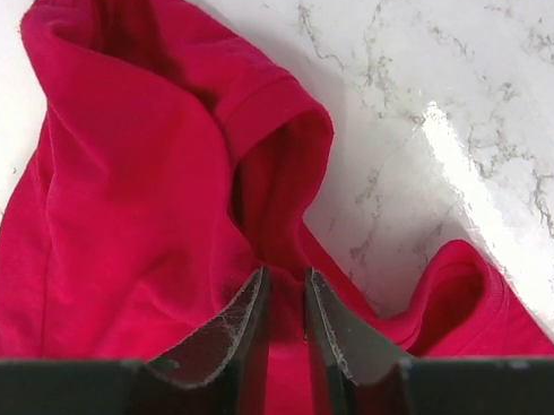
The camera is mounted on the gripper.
the spot at pixel (216, 40) depth estimate (inches)	6.9
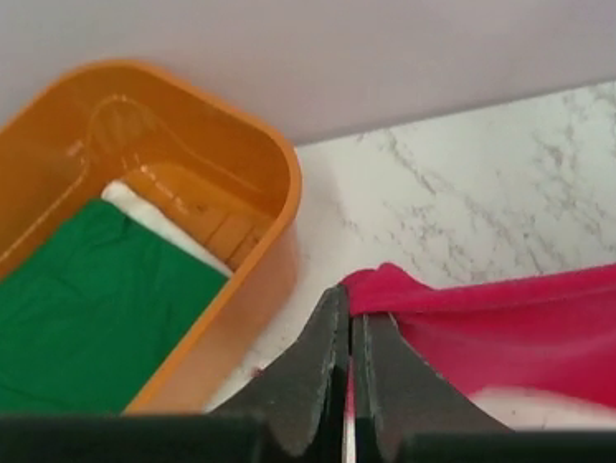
the spot at pixel (20, 124) depth estimate (inches)	23.7
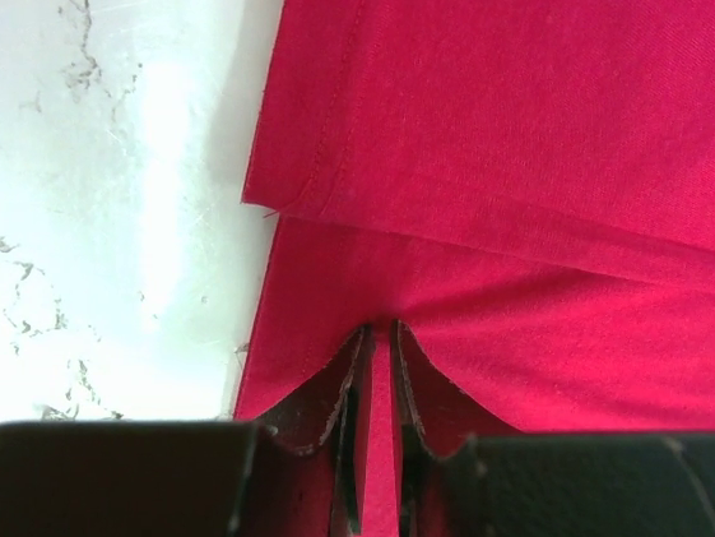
the spot at pixel (324, 253) depth estimate (inches)	5.5
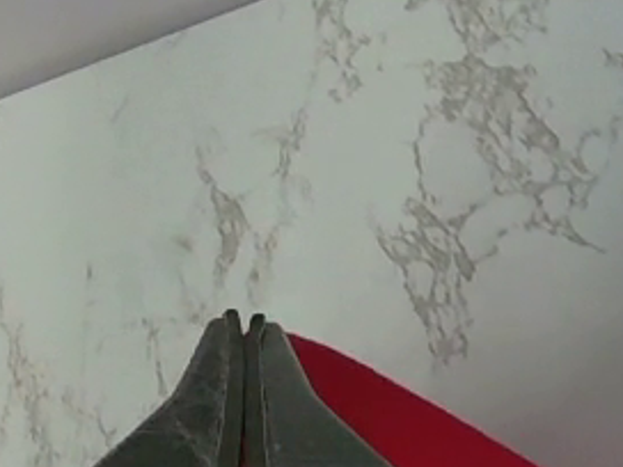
the spot at pixel (19, 301) depth estimate (inches)	14.6
